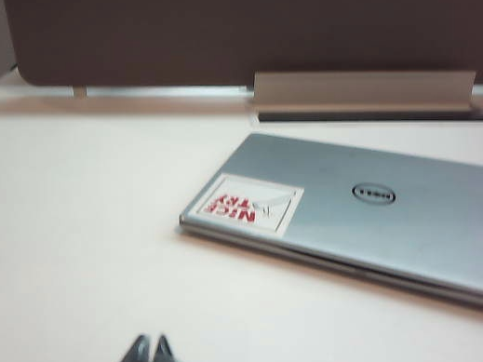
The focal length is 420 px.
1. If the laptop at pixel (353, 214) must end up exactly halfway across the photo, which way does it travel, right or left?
Left
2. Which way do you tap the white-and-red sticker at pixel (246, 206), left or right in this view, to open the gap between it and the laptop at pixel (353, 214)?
Left
